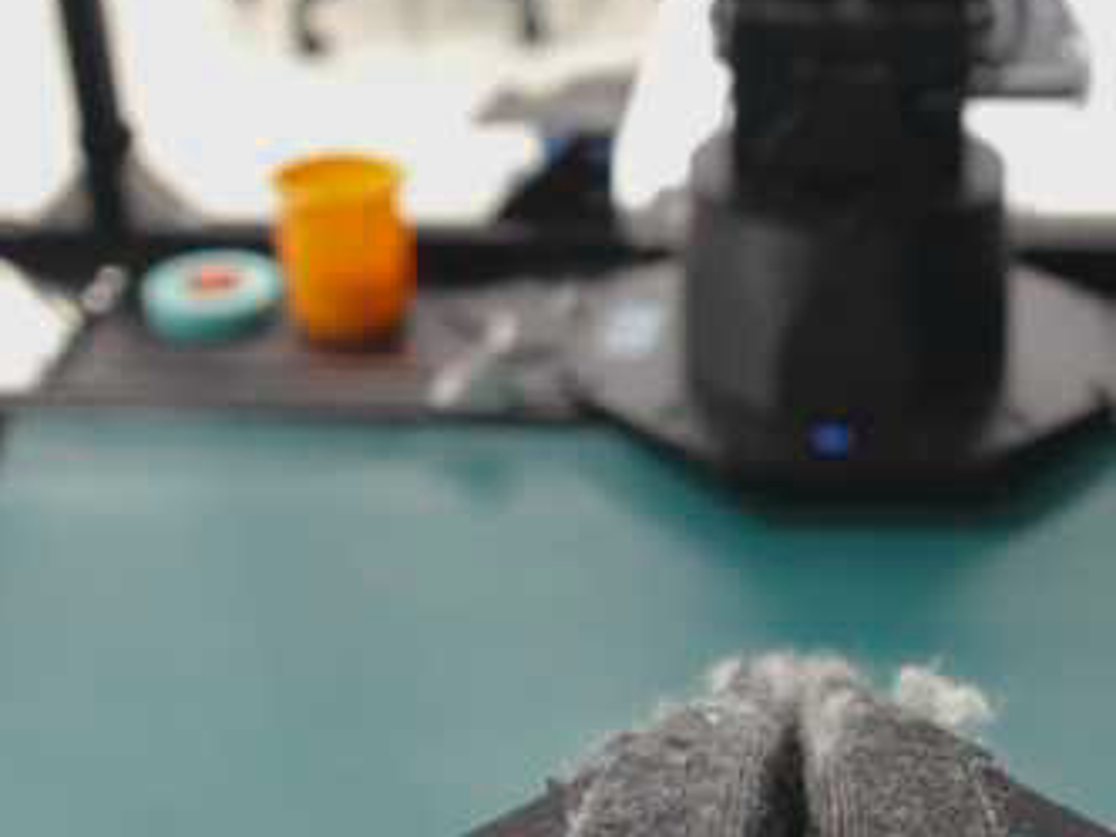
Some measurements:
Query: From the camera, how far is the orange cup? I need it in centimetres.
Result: Roughly 97.5 cm from the viewpoint.
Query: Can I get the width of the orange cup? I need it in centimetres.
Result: I'd put it at 5.8 cm.
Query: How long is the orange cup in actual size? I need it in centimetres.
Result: It comes to about 9.1 cm.
